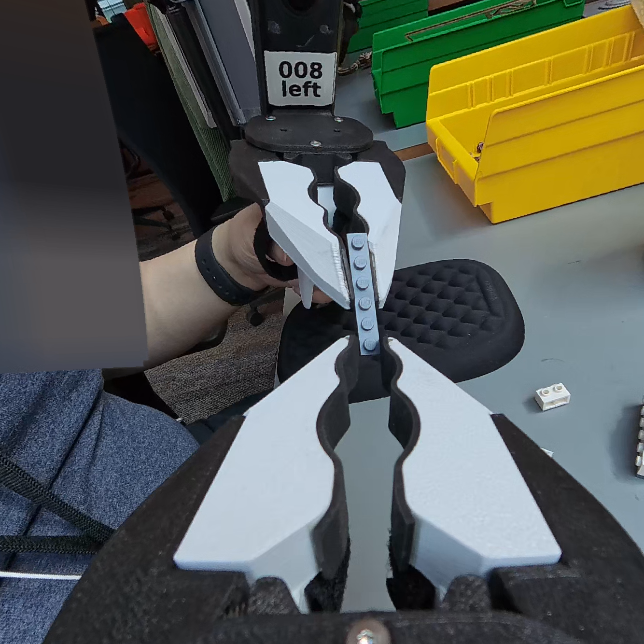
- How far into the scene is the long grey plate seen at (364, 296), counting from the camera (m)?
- 0.153 meters
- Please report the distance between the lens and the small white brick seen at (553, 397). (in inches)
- 8.0 inches
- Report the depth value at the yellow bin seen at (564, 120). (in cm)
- 31.3 centimeters
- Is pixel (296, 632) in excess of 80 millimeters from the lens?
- Nope
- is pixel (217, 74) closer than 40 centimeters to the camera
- Nope
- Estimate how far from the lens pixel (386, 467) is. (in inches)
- 8.6 inches
